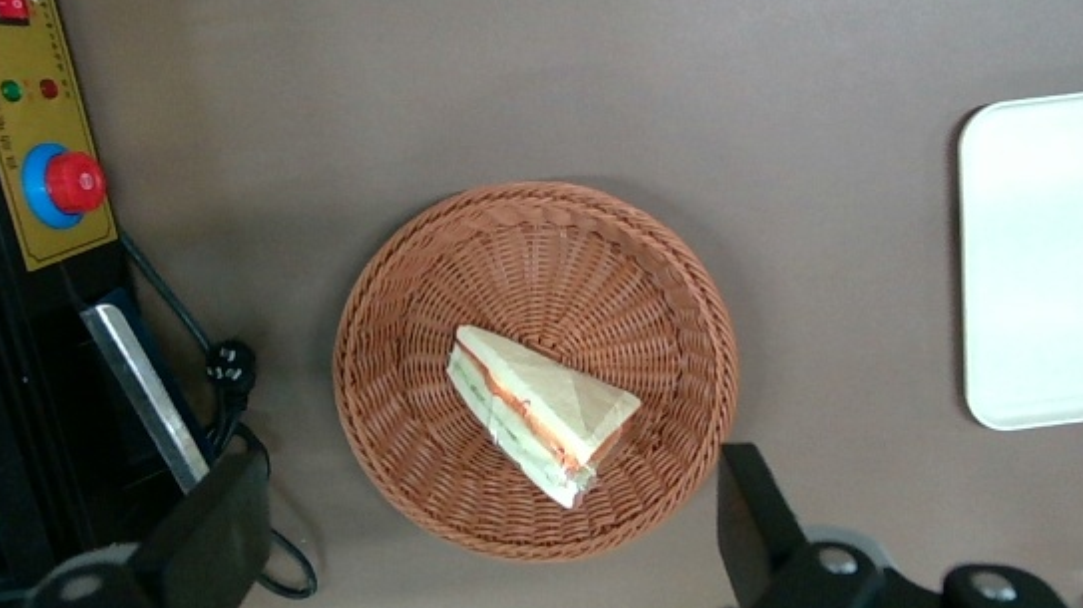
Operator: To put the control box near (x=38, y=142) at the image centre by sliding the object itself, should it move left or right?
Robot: right
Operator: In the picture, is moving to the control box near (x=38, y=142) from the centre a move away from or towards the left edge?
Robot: towards
